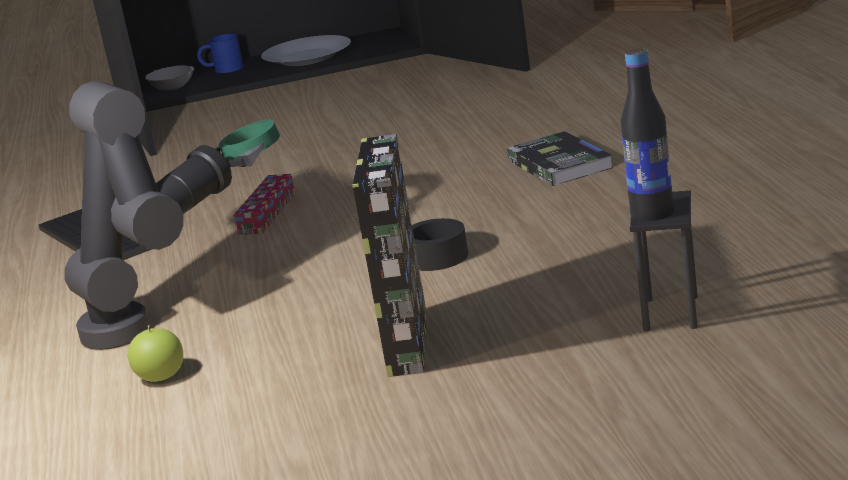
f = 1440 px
the book at (559, 158) depth value: 2.65m.
the spot at pixel (475, 329) depth value: 2.11m.
the spot at pixel (357, 143) depth value: 2.99m.
the spot at pixel (738, 29) depth value: 3.24m.
the box at (264, 204) depth value: 2.61m.
the spot at pixel (609, 391) depth value: 1.88m.
the spot at pixel (738, 29) ↔ the book at (559, 158) distance: 0.82m.
